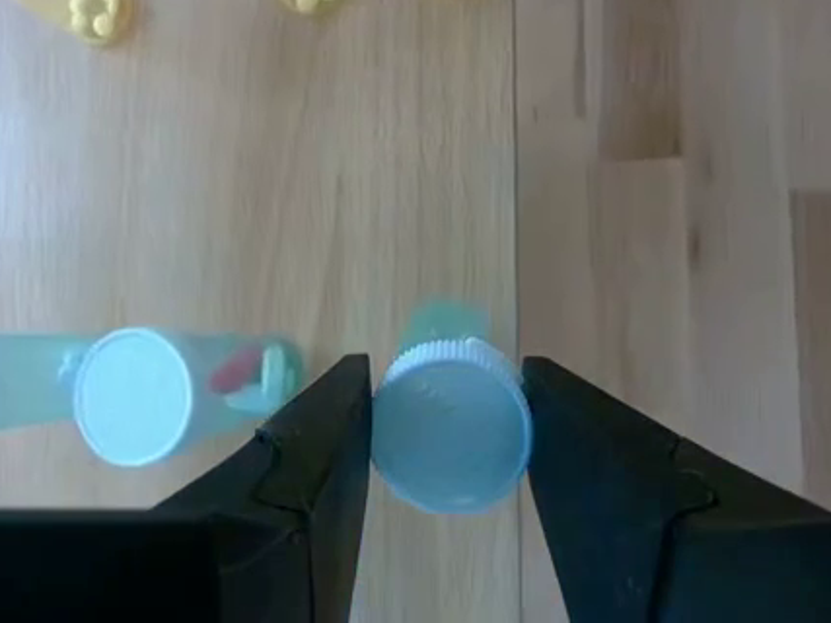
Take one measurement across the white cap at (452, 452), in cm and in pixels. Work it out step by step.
Real size ≈ 2.6 cm
Opposite edges: (452, 341), (452, 513)
Apparent size = 513 - 341 = 172 px
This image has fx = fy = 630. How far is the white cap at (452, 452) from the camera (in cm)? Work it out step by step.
Distance from the camera = focal length × real size / apparent size = 630 × 2.6 / 172 = 9.5 cm
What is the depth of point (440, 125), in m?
0.173
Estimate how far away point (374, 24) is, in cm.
18.0
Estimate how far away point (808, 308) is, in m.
0.278
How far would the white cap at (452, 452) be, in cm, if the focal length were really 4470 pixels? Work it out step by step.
Distance from the camera = focal length × real size / apparent size = 4470 × 2.6 / 172 = 67.6 cm
